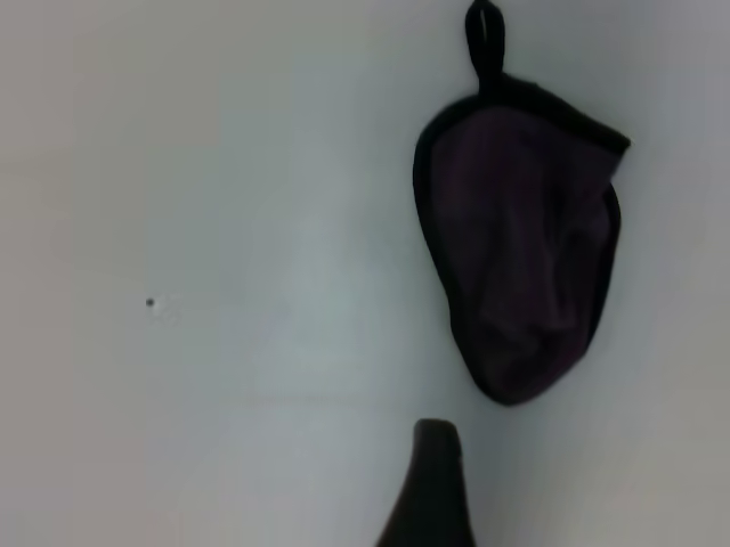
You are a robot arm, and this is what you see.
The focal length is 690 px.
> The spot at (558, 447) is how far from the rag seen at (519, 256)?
127 mm
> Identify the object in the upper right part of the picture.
It is a dark purplish piece of cloth with black trim and a hanging loop, possibly a pot holder or a small mitt.
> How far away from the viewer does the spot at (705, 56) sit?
365 mm
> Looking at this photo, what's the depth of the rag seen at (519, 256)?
363 mm
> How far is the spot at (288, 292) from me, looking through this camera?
389 mm
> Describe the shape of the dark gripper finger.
Tapered, with a narrow rounded tip
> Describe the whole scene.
A dark purplish cloth item with black edging and a small loop lies on a plain, pale surface. A dark gripper finger reaches in from the bottom edge, and there is a tiny dark speck on the left side of the surface.
